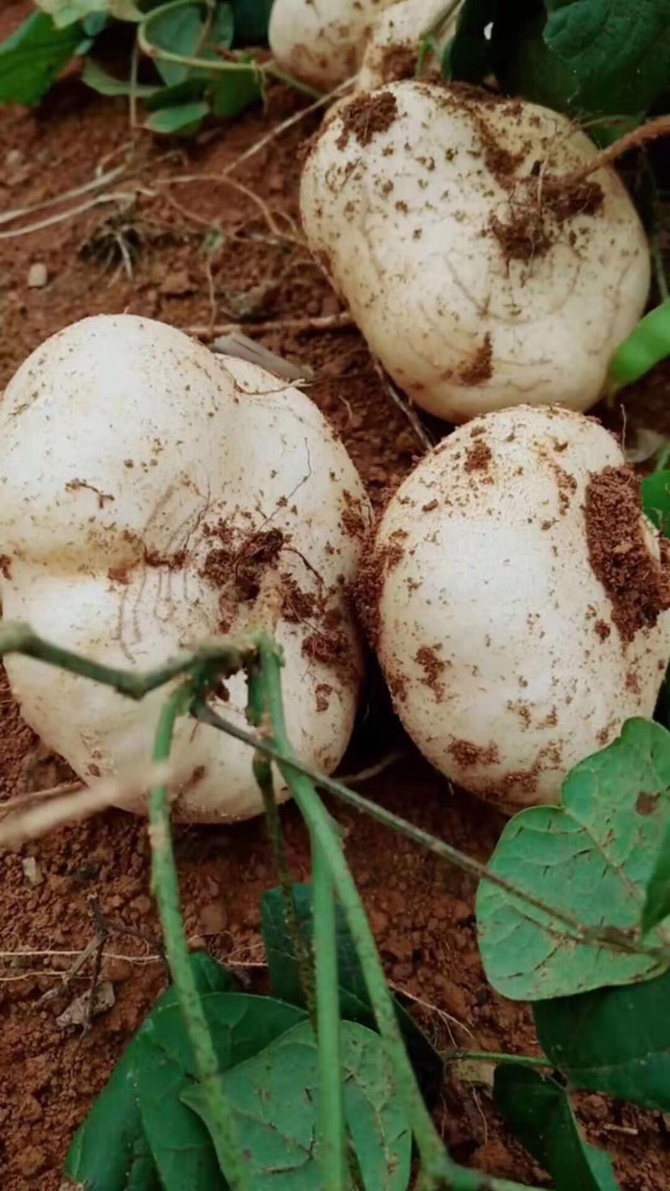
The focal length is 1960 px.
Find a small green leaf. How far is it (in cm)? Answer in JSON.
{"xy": [347, 978], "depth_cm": 63.9}
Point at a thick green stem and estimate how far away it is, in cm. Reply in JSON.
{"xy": [354, 915], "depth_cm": 50.1}
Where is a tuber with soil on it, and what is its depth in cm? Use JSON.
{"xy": [475, 245], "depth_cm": 77.6}
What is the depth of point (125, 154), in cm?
101.8
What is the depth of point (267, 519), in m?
0.695
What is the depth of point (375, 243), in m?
0.787
